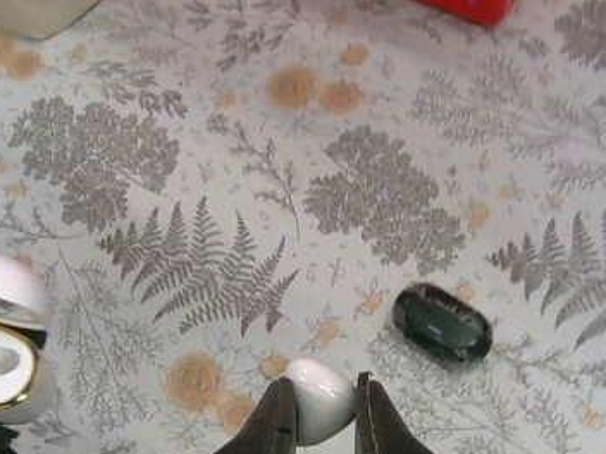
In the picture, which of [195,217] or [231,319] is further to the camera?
[195,217]

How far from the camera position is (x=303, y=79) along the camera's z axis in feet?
1.781

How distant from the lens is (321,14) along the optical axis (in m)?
0.566

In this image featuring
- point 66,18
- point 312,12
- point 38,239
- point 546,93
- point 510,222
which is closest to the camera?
point 510,222

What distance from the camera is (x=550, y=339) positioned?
0.421 meters

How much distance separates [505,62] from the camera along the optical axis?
20.19 inches

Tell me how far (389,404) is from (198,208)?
40.4cm

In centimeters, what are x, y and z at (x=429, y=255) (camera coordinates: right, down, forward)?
(8.7, 2.0, 46.2)

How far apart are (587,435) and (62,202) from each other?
0.416 meters

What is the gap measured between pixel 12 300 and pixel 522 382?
1.086 ft

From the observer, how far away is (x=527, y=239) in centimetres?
45.2

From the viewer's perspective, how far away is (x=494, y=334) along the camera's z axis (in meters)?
0.430

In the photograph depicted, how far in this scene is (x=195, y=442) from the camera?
44.0cm

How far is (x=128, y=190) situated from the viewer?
533 mm

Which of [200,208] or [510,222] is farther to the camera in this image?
[200,208]

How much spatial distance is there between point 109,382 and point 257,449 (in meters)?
0.400

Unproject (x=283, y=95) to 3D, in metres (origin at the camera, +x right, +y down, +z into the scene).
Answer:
(-0.015, -0.101, 0.541)

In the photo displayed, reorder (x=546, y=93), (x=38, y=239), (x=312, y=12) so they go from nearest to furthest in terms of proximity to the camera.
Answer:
(x=546, y=93)
(x=38, y=239)
(x=312, y=12)

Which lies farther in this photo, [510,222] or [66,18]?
[66,18]

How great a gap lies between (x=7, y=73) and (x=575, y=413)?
530 mm

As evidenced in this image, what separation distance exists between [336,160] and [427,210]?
0.259 feet

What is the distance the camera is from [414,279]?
45.7cm

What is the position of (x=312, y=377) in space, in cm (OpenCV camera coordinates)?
(0.2, 3.1, 13.9)
